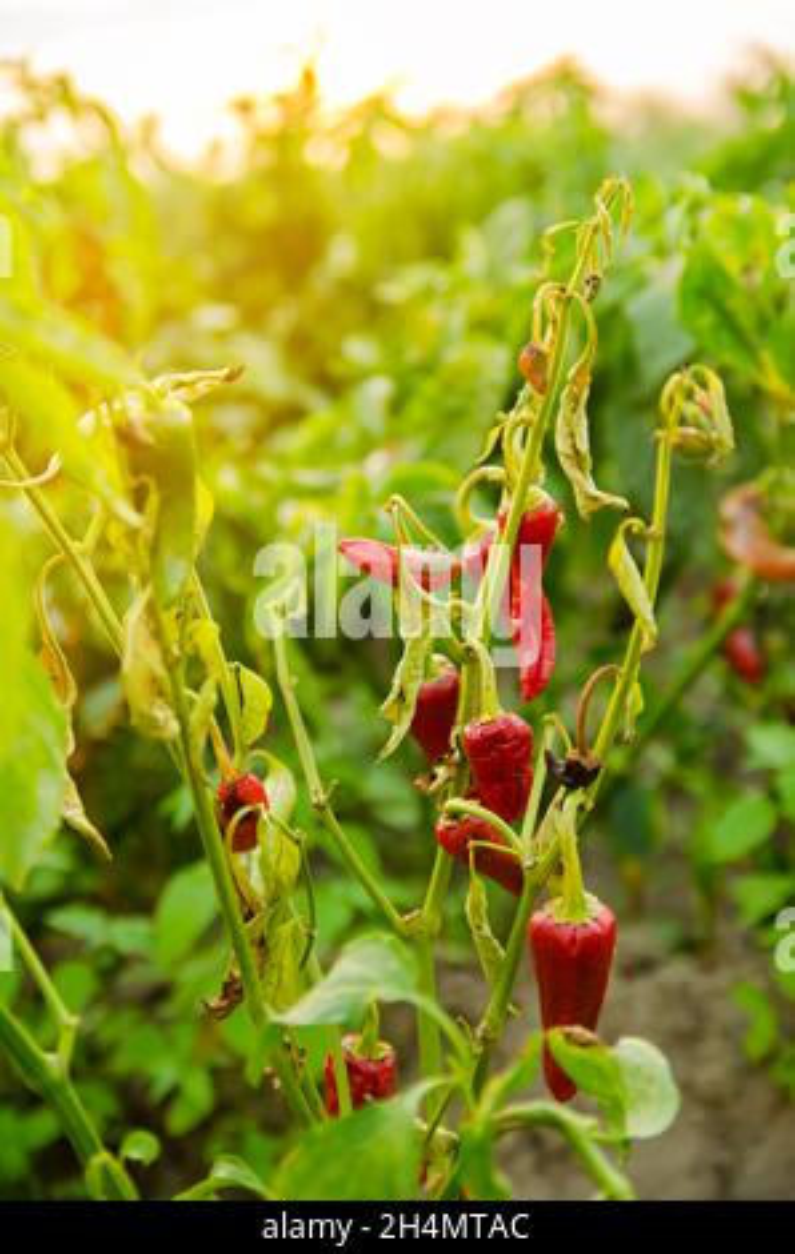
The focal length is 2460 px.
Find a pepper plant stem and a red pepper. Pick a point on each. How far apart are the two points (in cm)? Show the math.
Pepper plant stem: pixel (321, 791), depth ≈ 117.7 cm
Red pepper: pixel (572, 975), depth ≈ 113.8 cm
Gap across the image ≈ 14.4 cm
Depth gap = 117.7 - 113.8 = 3.9 cm
Straight-line distance = √(gap across the image² + depth gap²) = √(14.4² + 3.9²) = 14.9 cm
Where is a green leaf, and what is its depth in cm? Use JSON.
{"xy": [580, 446], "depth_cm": 110.1}
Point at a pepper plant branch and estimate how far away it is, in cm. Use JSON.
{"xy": [220, 868], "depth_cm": 108.9}
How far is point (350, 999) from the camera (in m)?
1.00
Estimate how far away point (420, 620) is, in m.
1.11
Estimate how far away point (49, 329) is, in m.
0.87
